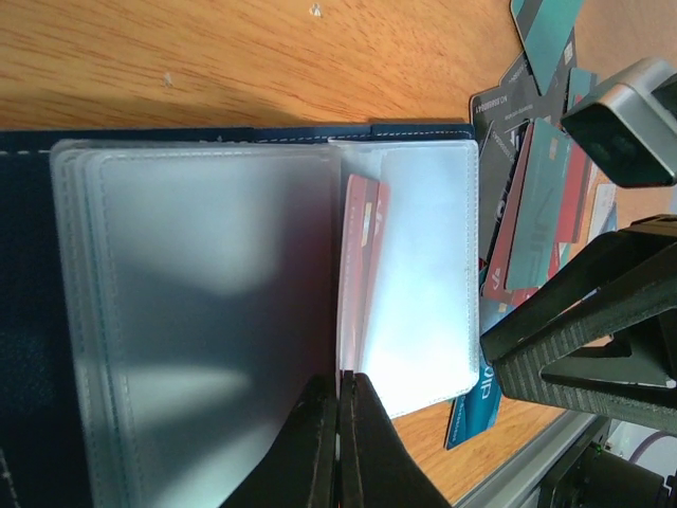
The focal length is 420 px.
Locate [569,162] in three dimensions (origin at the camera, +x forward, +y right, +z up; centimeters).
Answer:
(24.0, 13.7, 5.2)

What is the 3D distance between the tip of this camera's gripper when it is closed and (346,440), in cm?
2.8

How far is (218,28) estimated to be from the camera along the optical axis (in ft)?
0.287

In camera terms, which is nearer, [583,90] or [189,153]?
[189,153]

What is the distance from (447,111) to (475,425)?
0.536 ft

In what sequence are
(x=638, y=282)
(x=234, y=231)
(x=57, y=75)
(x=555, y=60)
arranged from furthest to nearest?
1. (x=555, y=60)
2. (x=638, y=282)
3. (x=234, y=231)
4. (x=57, y=75)

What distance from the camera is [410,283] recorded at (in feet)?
0.460

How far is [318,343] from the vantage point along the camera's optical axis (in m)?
0.118

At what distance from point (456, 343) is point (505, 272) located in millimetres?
67

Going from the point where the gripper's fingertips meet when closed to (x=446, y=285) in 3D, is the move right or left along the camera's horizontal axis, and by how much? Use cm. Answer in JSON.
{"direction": "right", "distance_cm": 4.0}

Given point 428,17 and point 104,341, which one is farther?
point 428,17

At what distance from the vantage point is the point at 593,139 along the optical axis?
16.7 centimetres

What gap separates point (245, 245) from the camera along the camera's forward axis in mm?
98

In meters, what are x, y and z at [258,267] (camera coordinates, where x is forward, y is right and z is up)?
(0.101, -0.019, -0.004)

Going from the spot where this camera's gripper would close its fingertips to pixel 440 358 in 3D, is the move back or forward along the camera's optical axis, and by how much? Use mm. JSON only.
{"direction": "forward", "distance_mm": 56}

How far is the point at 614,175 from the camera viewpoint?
17.5 centimetres

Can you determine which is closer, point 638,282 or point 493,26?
point 638,282

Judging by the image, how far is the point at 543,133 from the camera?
0.688 feet

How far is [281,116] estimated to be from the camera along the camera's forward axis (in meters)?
0.103

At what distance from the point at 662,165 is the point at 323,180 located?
0.124 m

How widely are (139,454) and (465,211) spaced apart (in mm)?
124

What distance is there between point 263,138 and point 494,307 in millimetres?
152

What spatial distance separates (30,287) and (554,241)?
10.01 inches

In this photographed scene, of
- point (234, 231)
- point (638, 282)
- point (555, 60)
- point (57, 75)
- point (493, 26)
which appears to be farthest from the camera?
point (555, 60)

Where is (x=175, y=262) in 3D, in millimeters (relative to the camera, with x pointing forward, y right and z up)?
(88, -34, -3)

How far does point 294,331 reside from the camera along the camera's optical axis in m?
0.112

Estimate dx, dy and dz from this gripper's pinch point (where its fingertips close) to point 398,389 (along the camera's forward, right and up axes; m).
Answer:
(0.046, 0.021, -0.014)
